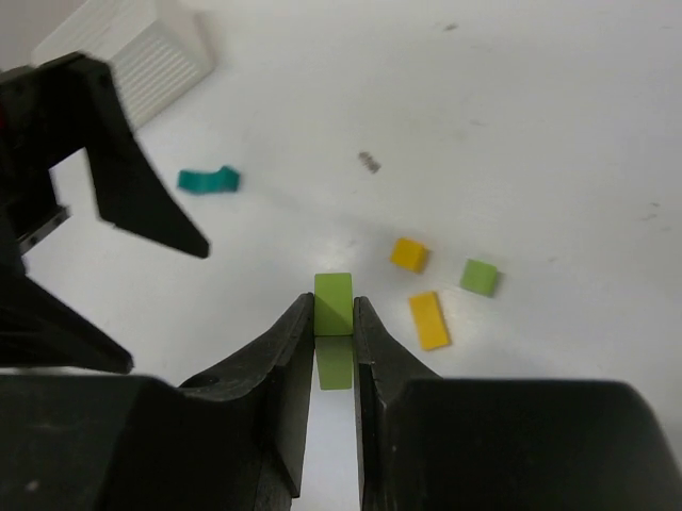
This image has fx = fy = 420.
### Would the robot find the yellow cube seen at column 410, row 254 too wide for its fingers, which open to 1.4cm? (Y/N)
Y

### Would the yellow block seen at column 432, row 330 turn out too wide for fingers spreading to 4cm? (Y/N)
N

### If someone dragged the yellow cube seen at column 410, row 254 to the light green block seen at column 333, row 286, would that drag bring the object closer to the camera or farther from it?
closer

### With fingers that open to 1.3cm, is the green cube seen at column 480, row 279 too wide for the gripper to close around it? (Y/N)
Y

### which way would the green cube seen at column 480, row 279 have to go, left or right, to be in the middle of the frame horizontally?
left

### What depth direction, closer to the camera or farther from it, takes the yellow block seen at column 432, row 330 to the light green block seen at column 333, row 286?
closer

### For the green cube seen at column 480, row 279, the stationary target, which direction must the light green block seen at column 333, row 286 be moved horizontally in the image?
right

